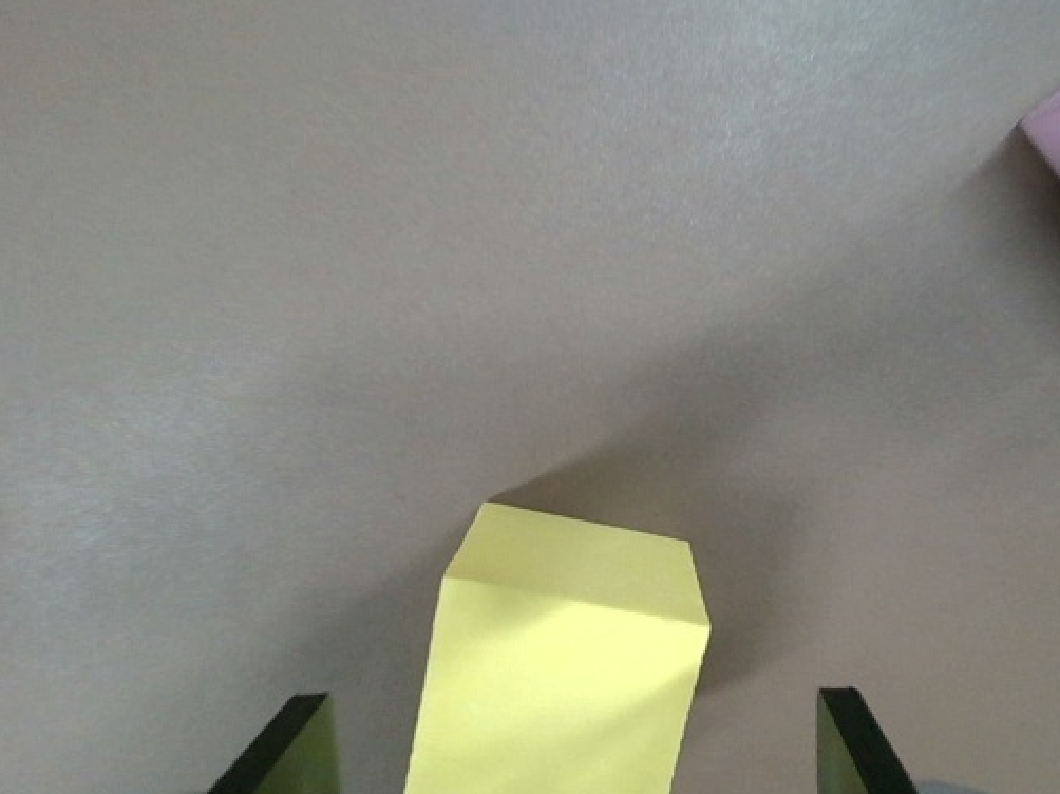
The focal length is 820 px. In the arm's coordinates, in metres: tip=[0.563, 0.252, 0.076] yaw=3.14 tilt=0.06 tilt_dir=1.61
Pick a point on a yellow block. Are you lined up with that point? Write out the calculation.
Yellow block: pixel (571, 628)
Going straight down, the gripper lands at: (583, 674)
Gap right in the picture ≈ -0.002 m
Gap up in the picture ≈ 0.010 m
Picture right, in the arm's axes = (cos(yaw), sin(yaw)) = (cos(3.14), sin(3.14)) = (-1.000, 0.002)
Picture up, in the arm's axes = (-sin(yaw), cos(yaw)) = (-0.002, -1.000)
Move = gap right × picture right + gap up × picture up = -0.002 × (-1.000, 0.002) + 0.010 × (-0.002, -1.000) = (0.002, -0.010) m
Target = tip + move = (0.563, 0.252) + (0.002, -0.010) = (0.565, 0.242) m
Length of the move = √(0.002² + (-0.010)²) = 0.010 m
Lined up (within 0.02 m)? 0.010 < 0.02, so yes
